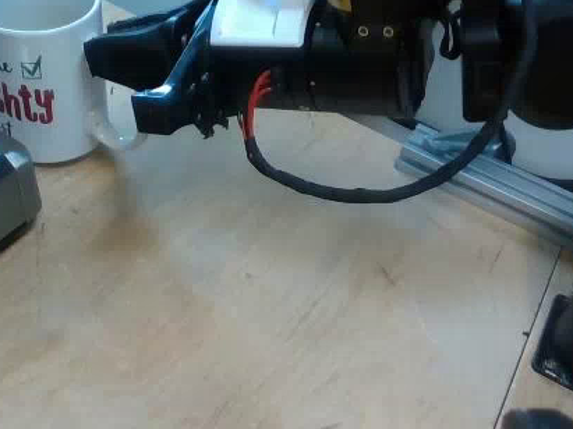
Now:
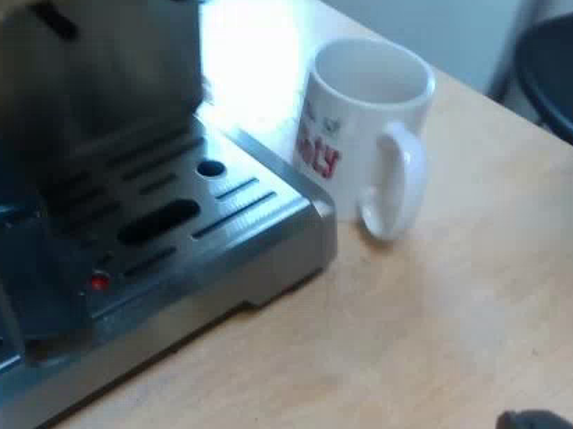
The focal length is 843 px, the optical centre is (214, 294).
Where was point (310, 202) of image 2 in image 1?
[0, 154]
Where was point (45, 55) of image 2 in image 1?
out of view
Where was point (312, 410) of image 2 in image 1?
[36, 371]
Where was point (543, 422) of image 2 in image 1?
on the gripper
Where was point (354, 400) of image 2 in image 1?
[79, 353]
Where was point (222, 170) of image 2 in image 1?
out of view
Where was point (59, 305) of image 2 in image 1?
out of view
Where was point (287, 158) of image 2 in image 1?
out of view
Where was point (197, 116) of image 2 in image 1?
out of view
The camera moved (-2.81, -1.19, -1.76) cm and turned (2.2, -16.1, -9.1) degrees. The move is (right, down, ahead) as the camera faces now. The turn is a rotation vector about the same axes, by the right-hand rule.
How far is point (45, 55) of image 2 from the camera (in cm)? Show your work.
Same point in image 1: out of view, so can't triangulate
Depth by eye ≈ 44.5 cm
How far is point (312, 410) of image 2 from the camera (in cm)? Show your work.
Same point in image 1: (36, 371)
Lens distortion: small
With the camera's turn undone = (36, 371) rotated by (-2.2, 16.1, 9.1) degrees = (262, 392)
Disparity in x = 262 - 312 = -50 px
Pixels from centre = 262 - 214 = 48 px
Depth = (focal length * move right - pixels from centre * move ahead) / disparity = (843 * (-2.81) - 48 * (-1.76)) / (-50) = (-2368.83 - (-84.48)) / (-50) = -2284.35 / (-50) = 45.7 cm
